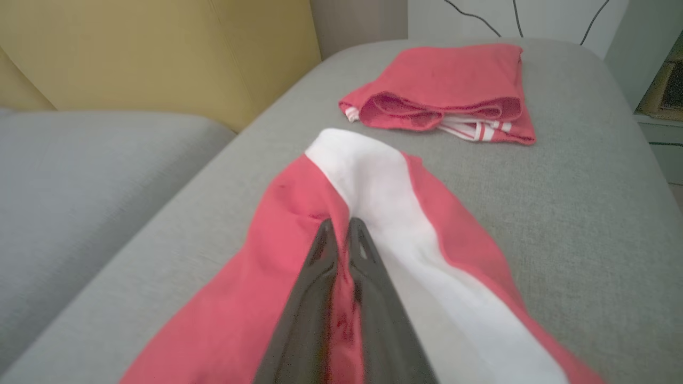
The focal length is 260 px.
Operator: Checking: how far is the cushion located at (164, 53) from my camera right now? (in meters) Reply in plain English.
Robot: The distance from the camera to the cushion located at (164, 53) is 0.506 m.
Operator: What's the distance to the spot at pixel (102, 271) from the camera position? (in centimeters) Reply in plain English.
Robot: Relative to the camera, the spot at pixel (102, 271) sits at a depth of 24.5 cm.
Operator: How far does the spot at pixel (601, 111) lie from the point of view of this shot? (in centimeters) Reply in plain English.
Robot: Looking through the camera, the spot at pixel (601, 111) is about 28.0 cm away.
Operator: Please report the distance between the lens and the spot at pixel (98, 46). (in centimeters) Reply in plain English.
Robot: The camera sees the spot at pixel (98, 46) at a depth of 57.9 cm.
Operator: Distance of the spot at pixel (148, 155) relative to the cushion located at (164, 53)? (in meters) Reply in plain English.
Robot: The estimated distance from the spot at pixel (148, 155) to the cushion located at (164, 53) is 0.228 m.
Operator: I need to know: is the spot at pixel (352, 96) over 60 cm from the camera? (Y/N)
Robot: N
